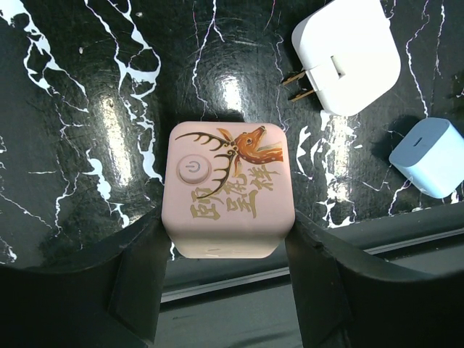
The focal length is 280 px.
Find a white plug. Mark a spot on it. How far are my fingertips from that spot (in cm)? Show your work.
Where the fingertips would meet: at (229, 213), depth ≈ 14.9 cm
White plug: at (344, 43), depth ≈ 16.5 cm
Forward = object depth - fingertip depth = 16.5 - 14.9 = 1.6 cm
Right of the fingertips ≈ 6.7 cm
Down from the fingertips ≈ -9.7 cm
Straight-line distance = √(forward² + right² + down²) = √(1.6² + 6.7² + (-9.7)²) = 11.9 cm
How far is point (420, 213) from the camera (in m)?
0.241
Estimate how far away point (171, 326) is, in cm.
22.6
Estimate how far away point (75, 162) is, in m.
0.178
